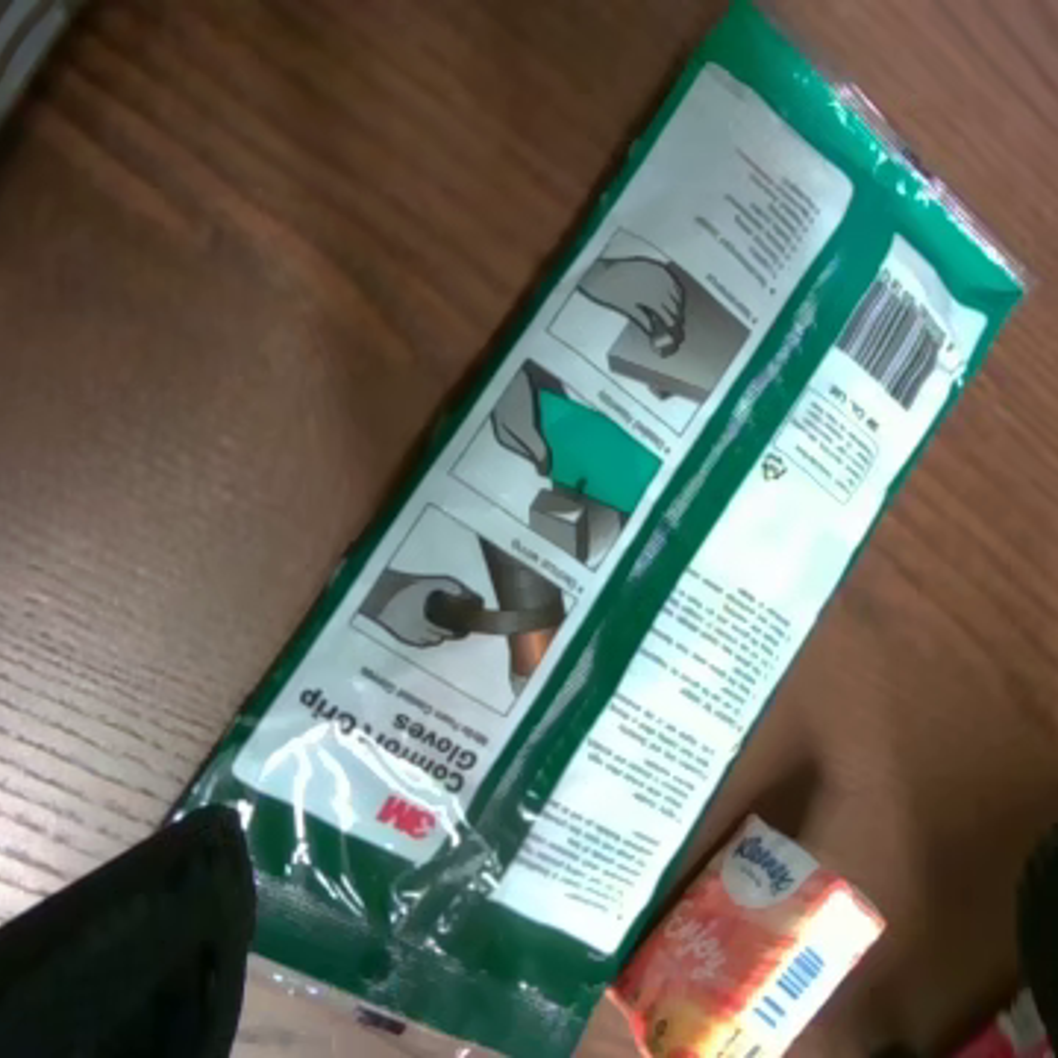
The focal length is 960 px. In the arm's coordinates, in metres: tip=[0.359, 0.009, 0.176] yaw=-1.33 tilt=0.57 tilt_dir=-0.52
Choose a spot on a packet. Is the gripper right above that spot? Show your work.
Packet: at (480, 745)
Where the gripper would land: (376, 622)
Gap right in the picture ≈ 0.028 m
Gap up in the picture ≈ -0.036 m
Picture right, in the arm's axes = (cos(yaw), sin(yaw)) = (cos(-1.33), sin(-1.33)) = (0.238, -0.971)
Picture up, in the arm's axes = (-sin(yaw), cos(yaw)) = (0.971, 0.238)
Move = gap right × picture right + gap up × picture up = 0.028 × (0.238, -0.971) + (-0.036) × (0.971, 0.238) = (-0.028, -0.036) m
Target = tip + move = (0.359, 0.009) + (-0.028, -0.036) = (0.331, -0.027) m
Length of the move = √((-0.028)² + (-0.036)²) = 0.046 m
Lined up (within 0.02 m)? 0.046 ≥ 0.02, so no
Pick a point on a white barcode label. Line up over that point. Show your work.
White barcode label: at (891, 339)
Where the gripper would land: (376, 622)
Gap right in the picture ≈ 0.161 m
Gap up in the picture ≈ 0.084 m
Picture right, in the arm's axes = (cos(yaw), sin(yaw)) = (cos(-1.33), sin(-1.33)) = (0.238, -0.971)
Picture up, in the arm's axes = (-sin(yaw), cos(yaw)) = (0.971, 0.238)
Move = gap right × picture right + gap up × picture up = 0.161 × (0.238, -0.971) + 0.084 × (0.971, 0.238) = (0.120, -0.136) m
Target = tip + move = (0.359, 0.009) + (0.120, -0.136) = (0.479, -0.127) m
Length of the move = √(0.120² + (-0.136)²) = 0.181 m
Already lined up (within 0.02 m)? 0.181 ≥ 0.02, so no
